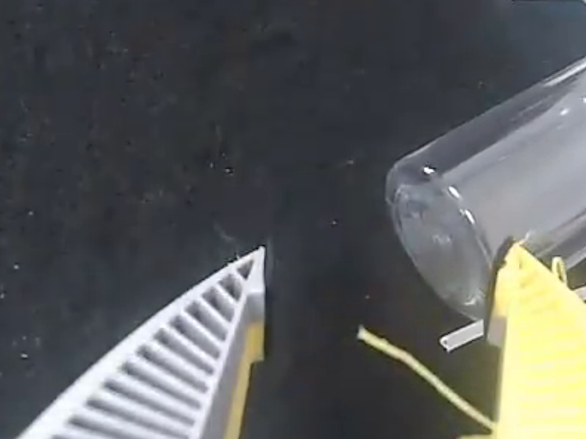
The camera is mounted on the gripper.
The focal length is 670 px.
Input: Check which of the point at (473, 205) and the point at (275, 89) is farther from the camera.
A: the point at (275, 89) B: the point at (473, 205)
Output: A: the point at (275, 89)
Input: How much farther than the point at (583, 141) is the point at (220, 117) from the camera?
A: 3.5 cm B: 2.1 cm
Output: A: 3.5 cm
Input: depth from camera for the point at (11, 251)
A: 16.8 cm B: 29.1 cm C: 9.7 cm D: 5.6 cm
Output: A: 16.8 cm
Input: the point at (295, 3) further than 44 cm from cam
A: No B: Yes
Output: A: No
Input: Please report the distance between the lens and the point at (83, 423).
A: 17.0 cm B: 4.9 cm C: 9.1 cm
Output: C: 9.1 cm
